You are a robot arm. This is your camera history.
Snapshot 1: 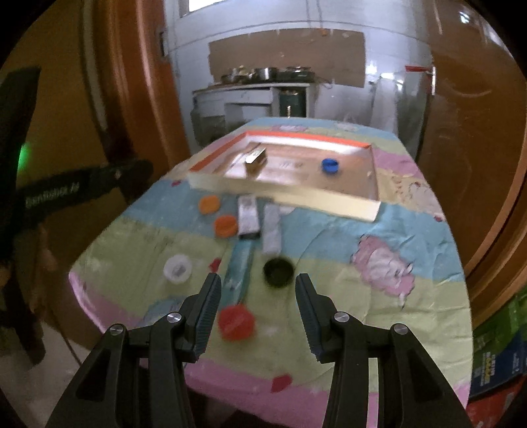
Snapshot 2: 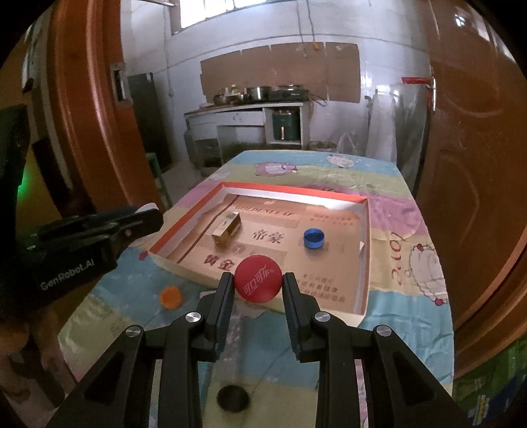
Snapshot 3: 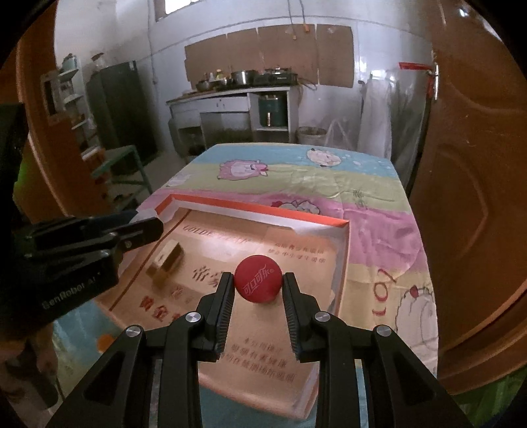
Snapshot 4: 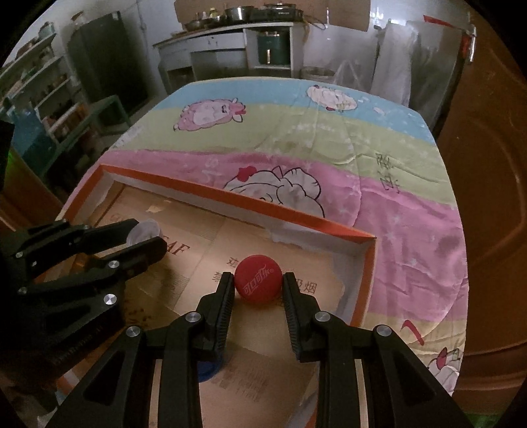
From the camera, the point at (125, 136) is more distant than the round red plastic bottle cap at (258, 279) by 172 millimeters.
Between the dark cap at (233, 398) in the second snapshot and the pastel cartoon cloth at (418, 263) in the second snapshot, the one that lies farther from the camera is the pastel cartoon cloth.
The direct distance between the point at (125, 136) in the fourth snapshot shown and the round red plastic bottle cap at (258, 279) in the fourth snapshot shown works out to 355 millimeters.
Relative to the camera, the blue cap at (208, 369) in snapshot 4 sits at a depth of 94 millimeters.
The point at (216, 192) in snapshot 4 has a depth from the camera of 144 millimeters.
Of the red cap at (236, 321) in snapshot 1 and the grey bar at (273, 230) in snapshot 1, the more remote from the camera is the grey bar.
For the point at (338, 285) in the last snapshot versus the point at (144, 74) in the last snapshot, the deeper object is the point at (144, 74) in the last snapshot.
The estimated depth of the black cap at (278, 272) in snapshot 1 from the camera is 191 millimeters.
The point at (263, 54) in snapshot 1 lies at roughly 1649 millimeters from the camera.
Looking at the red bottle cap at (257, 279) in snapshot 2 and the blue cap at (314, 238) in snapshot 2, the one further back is the blue cap.
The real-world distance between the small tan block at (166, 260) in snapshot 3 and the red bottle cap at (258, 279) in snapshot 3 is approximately 177 millimeters.
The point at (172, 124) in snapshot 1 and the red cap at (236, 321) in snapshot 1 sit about 421 millimeters from each other.
